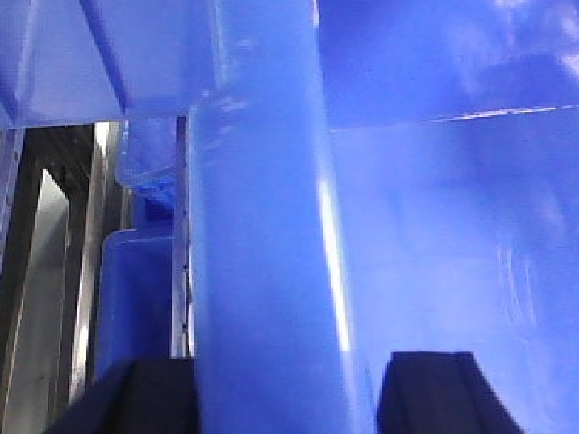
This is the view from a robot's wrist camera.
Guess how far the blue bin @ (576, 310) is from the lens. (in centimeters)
29.2
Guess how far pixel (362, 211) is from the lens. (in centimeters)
31.6
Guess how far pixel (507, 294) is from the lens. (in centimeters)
29.4
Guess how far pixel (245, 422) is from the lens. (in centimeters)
9.4
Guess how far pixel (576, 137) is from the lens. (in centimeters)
32.4
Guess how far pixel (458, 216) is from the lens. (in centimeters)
30.8
